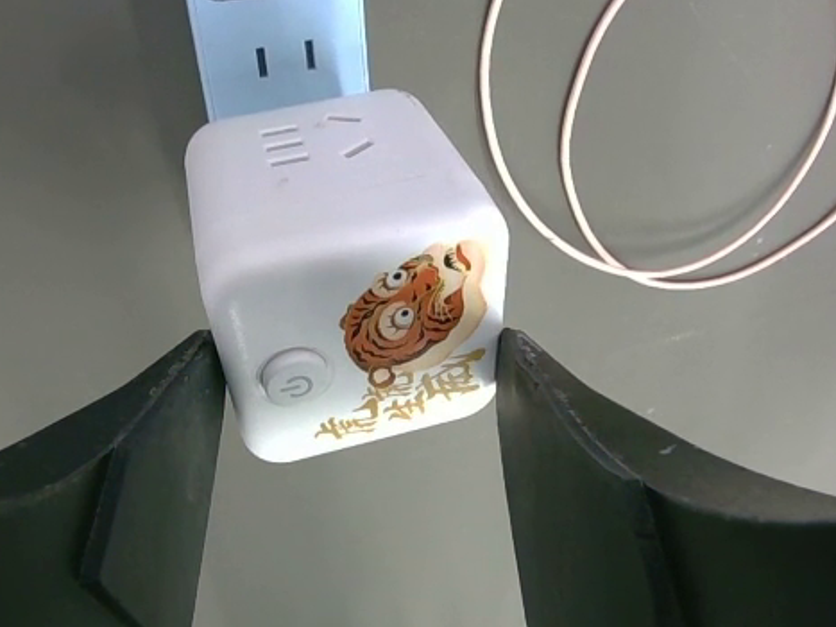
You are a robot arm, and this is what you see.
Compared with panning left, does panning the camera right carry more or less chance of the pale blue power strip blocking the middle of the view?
Less
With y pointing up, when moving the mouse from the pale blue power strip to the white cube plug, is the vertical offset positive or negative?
Negative
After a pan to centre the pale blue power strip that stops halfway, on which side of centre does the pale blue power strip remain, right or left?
Left
